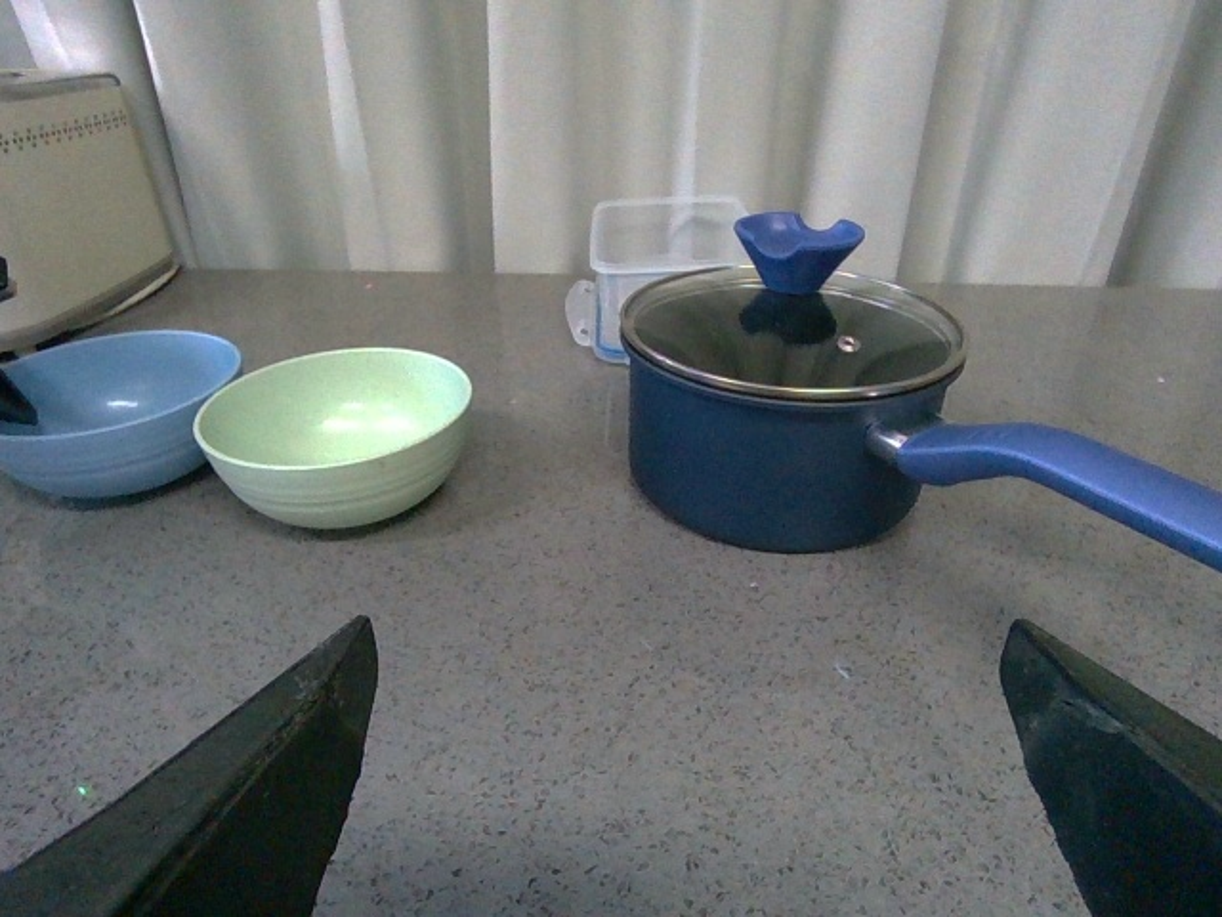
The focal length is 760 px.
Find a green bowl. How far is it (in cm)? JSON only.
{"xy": [337, 438], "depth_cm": 44.1}
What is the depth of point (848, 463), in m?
0.336
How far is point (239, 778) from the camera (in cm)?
7.0
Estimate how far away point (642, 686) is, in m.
0.295
